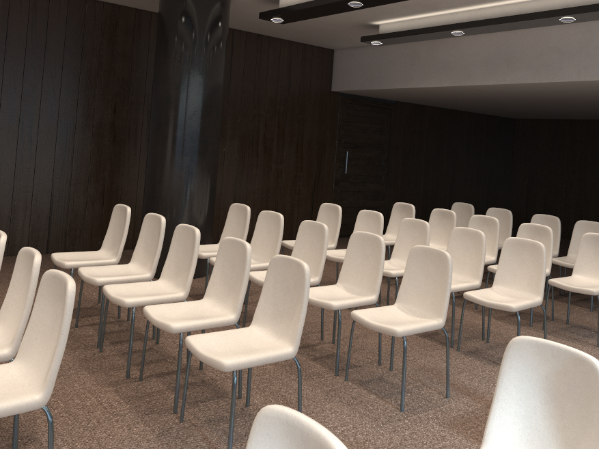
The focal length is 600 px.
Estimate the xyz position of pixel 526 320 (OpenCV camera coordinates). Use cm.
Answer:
(219, 91, 595)

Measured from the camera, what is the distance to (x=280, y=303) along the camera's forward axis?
3.46 meters

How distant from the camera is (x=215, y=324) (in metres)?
3.63

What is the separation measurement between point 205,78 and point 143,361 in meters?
3.42

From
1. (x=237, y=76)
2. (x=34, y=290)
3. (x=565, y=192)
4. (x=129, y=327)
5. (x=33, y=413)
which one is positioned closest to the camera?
(x=34, y=290)

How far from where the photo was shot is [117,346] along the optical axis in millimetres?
4500

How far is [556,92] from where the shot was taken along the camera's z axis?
7673 mm

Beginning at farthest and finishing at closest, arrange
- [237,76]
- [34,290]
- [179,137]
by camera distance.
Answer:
[237,76] > [179,137] > [34,290]

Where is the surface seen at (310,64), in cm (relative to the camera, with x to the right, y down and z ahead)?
(17, -256, 939)

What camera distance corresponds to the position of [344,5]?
18.4 feet

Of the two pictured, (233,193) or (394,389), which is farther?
(233,193)

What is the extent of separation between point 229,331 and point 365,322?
0.92 metres

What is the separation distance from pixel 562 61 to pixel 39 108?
241 inches

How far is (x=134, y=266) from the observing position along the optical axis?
4880 millimetres

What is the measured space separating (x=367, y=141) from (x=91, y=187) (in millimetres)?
4841

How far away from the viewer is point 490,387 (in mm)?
4209

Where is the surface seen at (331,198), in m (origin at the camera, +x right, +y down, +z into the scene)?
(0.54, -0.44, 10.08)

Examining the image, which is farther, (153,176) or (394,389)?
(153,176)

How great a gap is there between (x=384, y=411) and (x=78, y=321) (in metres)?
2.60

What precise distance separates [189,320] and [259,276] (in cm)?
132

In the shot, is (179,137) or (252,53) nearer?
(179,137)

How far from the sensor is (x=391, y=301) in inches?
248

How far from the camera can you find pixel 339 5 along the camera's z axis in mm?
5631
